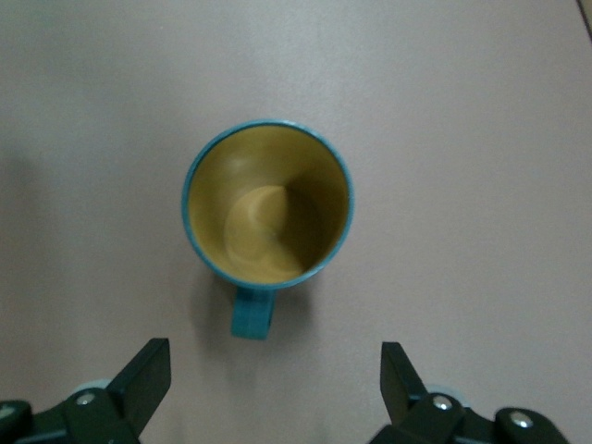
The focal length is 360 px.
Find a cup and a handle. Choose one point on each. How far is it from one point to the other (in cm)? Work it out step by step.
Cup: pixel (268, 198), depth: about 26.3 cm
Handle: pixel (253, 304), depth: about 17.2 cm
Offset in the image plane: about 5.8 cm
Depth offset = 26.3 - 17.2 = 9.1 cm
Distance = sqrt(offset in the image plane^2 + depth offset^2) = sqrt(5.8^2 + 9.1^2) = 10.8 cm
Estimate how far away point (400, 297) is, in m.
0.26
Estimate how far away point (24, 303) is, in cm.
24.2
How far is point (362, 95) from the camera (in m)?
0.29
